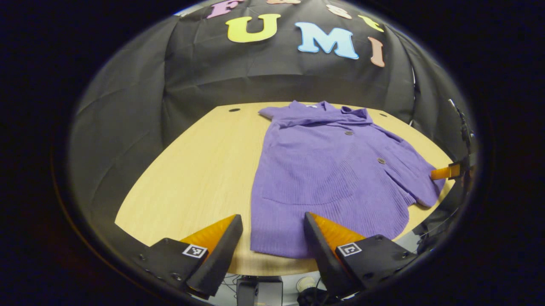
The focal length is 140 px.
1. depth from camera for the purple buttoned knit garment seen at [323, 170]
0.237 metres
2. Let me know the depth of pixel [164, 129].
0.783 metres
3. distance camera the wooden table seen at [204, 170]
0.249 metres
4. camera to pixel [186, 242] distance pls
0.071 metres
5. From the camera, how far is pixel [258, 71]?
0.637 metres
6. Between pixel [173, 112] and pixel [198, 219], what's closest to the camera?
Pixel [198, 219]
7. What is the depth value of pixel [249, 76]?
0.659 metres
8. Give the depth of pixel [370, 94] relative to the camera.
0.680 metres
